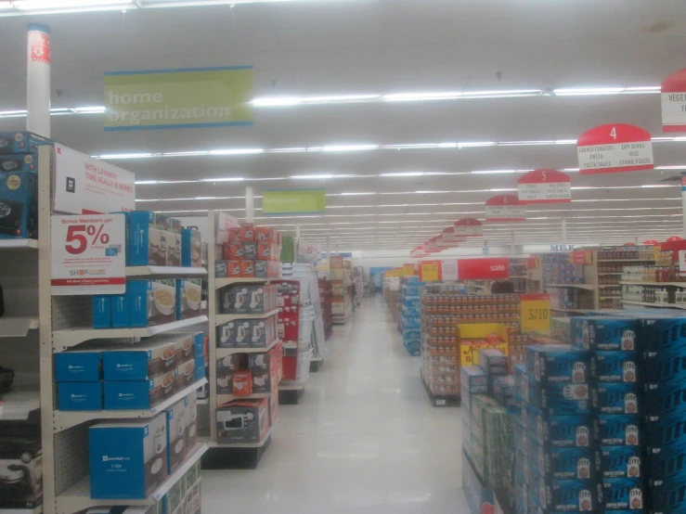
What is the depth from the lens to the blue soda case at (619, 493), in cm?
199.5
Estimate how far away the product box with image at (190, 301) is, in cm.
298.4
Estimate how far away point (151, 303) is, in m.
2.510
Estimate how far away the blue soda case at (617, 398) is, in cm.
203.3
